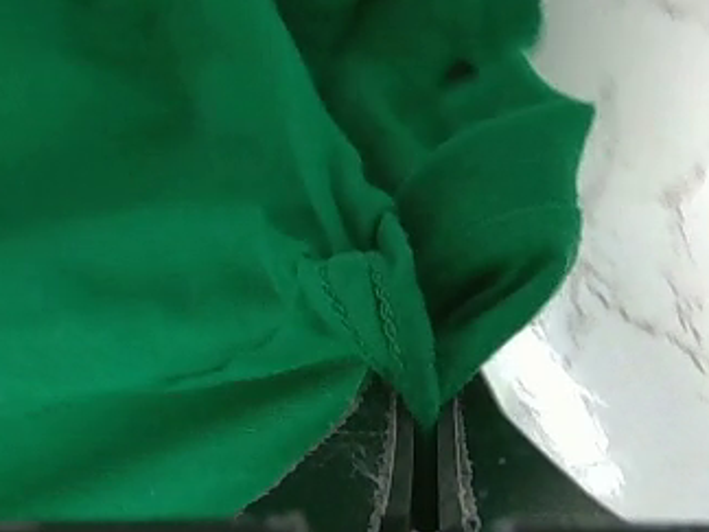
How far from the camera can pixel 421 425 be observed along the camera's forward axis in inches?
4.17

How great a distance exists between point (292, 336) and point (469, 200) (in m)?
0.063

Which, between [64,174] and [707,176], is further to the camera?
[64,174]

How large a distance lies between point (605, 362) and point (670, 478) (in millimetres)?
45

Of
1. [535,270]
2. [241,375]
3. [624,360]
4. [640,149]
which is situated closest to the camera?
[535,270]

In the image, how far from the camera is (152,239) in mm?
244

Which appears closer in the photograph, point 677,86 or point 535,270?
point 535,270

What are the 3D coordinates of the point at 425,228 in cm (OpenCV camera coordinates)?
(1.5, -0.7, 17.1)

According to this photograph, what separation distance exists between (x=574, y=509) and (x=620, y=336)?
0.196m

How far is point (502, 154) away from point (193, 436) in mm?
110

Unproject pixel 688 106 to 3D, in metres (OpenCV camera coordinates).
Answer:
(0.095, -0.045, 0.233)

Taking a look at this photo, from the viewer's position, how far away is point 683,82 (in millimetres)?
231

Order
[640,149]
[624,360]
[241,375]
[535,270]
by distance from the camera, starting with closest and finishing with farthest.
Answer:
[535,270] → [241,375] → [640,149] → [624,360]

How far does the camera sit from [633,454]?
0.275m

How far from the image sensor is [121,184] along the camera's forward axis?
25.9 cm

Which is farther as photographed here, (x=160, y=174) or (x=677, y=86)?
(x=160, y=174)

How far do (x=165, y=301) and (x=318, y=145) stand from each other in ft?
0.213

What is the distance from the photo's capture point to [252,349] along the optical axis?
0.723 ft

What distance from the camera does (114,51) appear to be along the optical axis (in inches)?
10.79

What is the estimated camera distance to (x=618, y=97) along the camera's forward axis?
23.9 centimetres

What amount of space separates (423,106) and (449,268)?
79 millimetres

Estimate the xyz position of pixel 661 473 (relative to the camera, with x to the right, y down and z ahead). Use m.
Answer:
(0.101, 0.068, 0.273)

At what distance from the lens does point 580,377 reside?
27.3 centimetres
